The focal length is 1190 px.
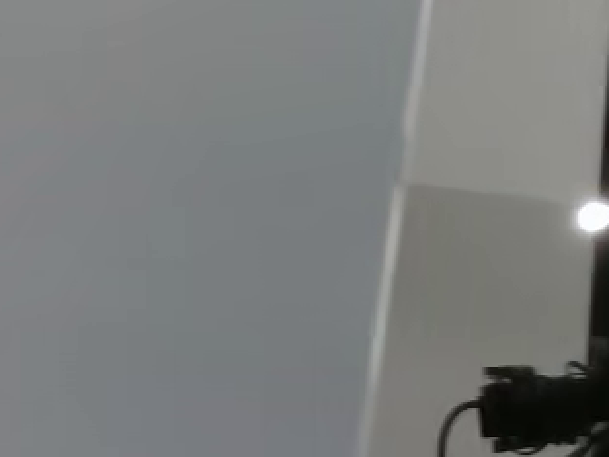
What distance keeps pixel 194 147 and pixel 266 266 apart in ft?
0.38

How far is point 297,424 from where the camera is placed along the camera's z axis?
2.735 ft

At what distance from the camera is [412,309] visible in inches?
72.97

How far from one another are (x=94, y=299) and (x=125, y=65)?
0.20 meters

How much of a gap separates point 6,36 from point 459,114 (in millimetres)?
1139

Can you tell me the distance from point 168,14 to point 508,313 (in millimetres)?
1032

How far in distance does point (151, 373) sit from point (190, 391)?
0.102ft

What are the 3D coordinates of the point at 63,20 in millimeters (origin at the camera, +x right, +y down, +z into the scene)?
(-191, -165, 977)

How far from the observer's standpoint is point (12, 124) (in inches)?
36.88

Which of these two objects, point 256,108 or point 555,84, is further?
point 555,84

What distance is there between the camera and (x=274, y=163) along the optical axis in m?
0.92

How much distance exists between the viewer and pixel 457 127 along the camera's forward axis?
198.6 cm

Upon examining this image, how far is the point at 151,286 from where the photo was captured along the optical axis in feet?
2.88

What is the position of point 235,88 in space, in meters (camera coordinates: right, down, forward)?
(-0.054, -0.109, 0.948)

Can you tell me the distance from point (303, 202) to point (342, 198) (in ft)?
0.10

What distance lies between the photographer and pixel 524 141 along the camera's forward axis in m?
1.99

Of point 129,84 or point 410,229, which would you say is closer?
point 129,84

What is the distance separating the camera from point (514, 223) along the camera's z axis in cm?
192.7

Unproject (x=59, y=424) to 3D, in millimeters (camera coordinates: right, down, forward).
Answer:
(-171, 138, 834)

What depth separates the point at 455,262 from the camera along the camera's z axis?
1.89m
